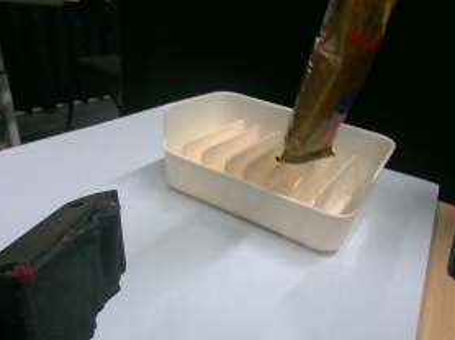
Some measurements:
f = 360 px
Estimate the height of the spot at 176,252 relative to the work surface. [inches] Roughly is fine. 0 inches
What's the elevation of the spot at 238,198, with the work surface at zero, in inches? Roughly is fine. 1 inch
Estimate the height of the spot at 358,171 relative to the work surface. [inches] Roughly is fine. 2 inches
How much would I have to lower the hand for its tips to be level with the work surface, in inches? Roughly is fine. 6 inches
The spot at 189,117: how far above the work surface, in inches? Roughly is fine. 3 inches
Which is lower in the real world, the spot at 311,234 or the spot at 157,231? the spot at 157,231
